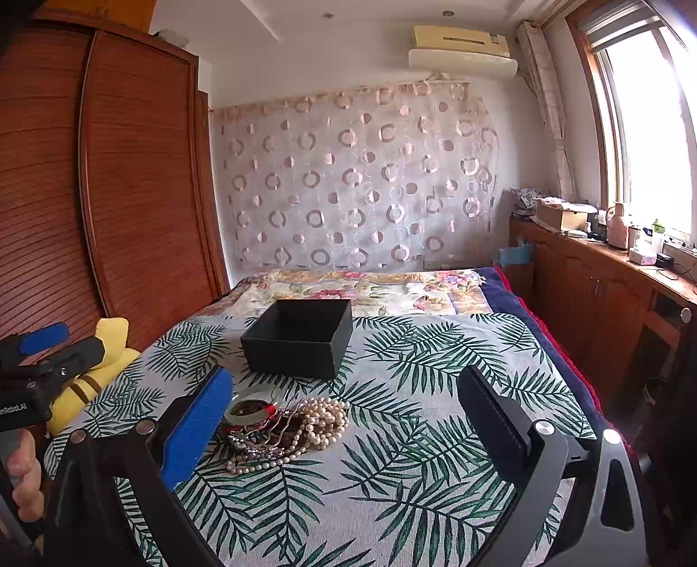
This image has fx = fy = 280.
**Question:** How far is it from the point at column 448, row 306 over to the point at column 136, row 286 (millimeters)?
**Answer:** Approximately 1299 mm.

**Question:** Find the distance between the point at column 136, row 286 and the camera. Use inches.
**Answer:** Maybe 34.4 in.

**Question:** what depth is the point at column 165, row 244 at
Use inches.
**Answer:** Close to 41.5 in.

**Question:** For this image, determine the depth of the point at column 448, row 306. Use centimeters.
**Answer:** Roughly 112.6 cm.

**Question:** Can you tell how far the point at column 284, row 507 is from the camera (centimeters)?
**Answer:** The camera is 17.3 cm from the point at column 284, row 507.

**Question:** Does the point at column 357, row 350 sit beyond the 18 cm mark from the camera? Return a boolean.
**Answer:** true

